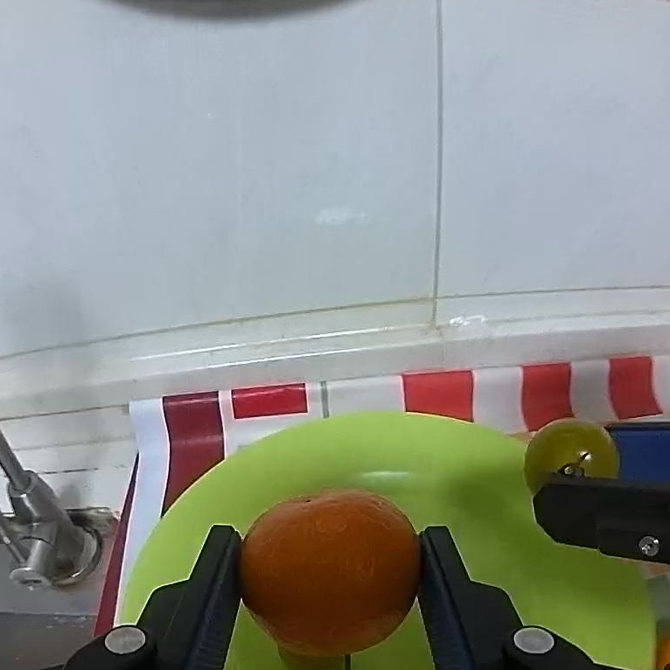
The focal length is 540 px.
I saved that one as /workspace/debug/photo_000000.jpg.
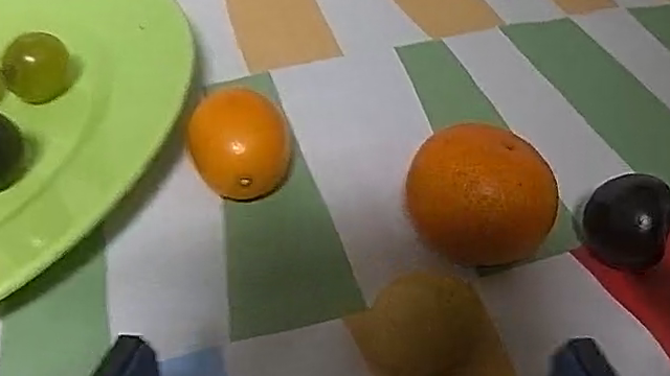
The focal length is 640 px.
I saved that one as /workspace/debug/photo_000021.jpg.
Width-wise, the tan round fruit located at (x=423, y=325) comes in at 3.1 cm.
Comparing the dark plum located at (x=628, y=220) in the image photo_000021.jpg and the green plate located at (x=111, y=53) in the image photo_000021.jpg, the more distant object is the green plate.
